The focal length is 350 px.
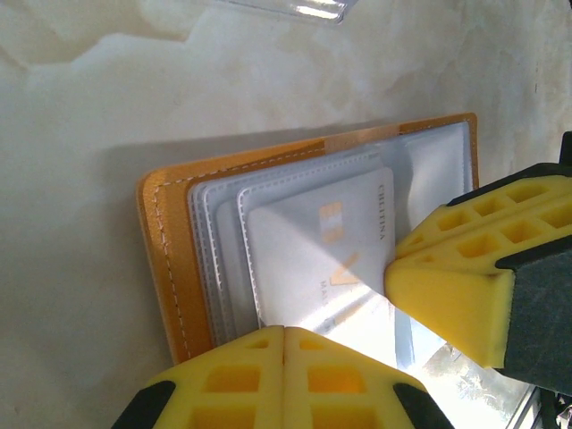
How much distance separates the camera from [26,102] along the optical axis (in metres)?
0.07

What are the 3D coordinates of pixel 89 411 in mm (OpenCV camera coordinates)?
(-42, 43, 77)

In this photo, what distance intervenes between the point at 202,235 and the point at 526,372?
0.10 meters

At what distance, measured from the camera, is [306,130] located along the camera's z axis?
11.0cm

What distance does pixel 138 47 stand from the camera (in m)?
0.08

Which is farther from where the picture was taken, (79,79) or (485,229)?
(485,229)

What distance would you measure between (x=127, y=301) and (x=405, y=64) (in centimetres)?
13.0

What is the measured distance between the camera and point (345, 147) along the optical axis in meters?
0.12

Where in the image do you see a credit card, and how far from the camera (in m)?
[312,259], 0.096 m

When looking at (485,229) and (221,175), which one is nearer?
(221,175)

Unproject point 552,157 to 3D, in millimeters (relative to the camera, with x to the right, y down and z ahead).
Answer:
(205, -45, 261)

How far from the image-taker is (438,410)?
2.23 inches

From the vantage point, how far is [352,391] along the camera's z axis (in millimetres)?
72

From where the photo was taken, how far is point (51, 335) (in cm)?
7.1

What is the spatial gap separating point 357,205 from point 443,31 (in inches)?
4.19

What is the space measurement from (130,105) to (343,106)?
7.0 cm

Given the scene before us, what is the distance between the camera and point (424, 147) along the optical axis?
133 mm
